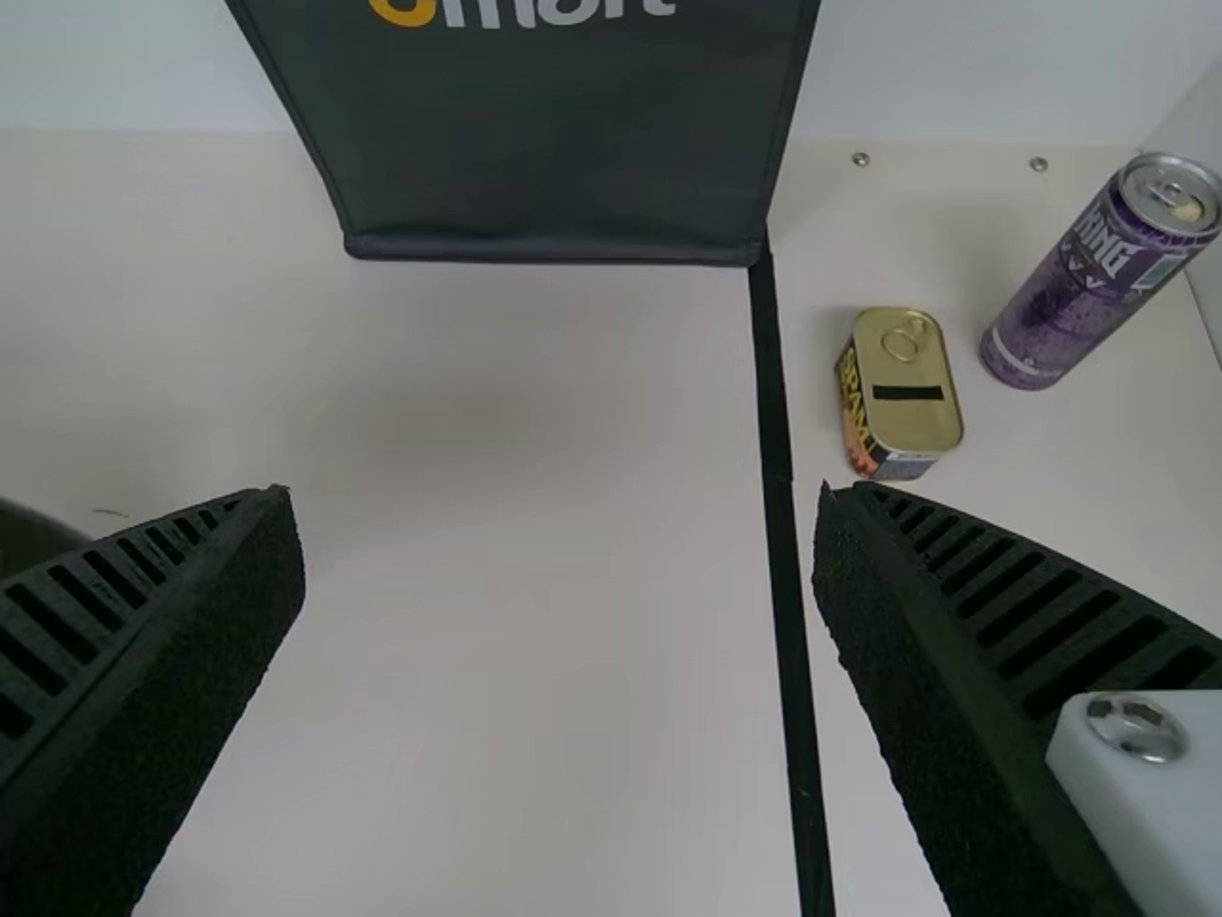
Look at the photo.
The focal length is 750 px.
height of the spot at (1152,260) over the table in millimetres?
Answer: 136 millimetres
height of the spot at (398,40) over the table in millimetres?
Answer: 173 millimetres
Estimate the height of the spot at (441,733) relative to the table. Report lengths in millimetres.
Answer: 0 millimetres
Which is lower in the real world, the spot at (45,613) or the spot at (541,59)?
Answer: The spot at (541,59)
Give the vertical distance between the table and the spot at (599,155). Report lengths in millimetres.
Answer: 94 millimetres
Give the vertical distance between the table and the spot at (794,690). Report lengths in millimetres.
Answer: 0 millimetres
